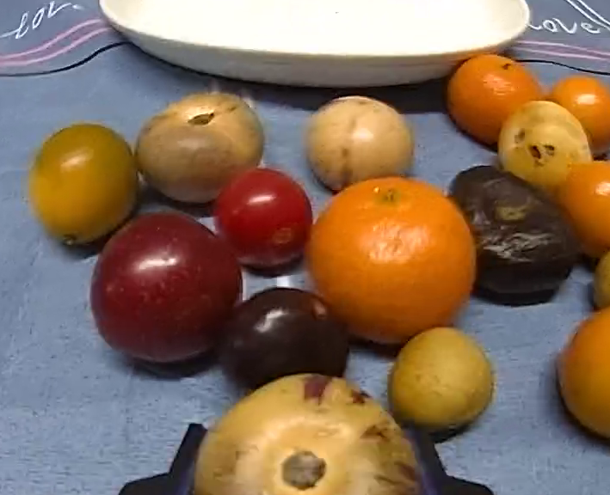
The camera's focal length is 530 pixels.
At what distance from the camera does the surface at (270, 74) appear? Use metres. Round it. -> 0.22 meters
Please estimate how far the surface at (270, 74) lies from the surface at (423, 326). Use metres. Round it. -> 0.14 meters
What depth would a depth sensor at the camera report for the surface at (439, 137)? Use metres. Round it. -> 0.22 meters
Which of the surface at (312, 385) and the surface at (592, 241) is the camera farther from? -> the surface at (592, 241)
Please report the distance between the lens and the surface at (423, 326). Use metres. Round it. -> 0.13 meters
Which is farther away in this picture, the surface at (123, 433) or the surface at (75, 92)? -> the surface at (75, 92)
What's the length of the vector from the surface at (75, 92) to the surface at (123, 433)? Use metres. Round it. -> 0.19 meters
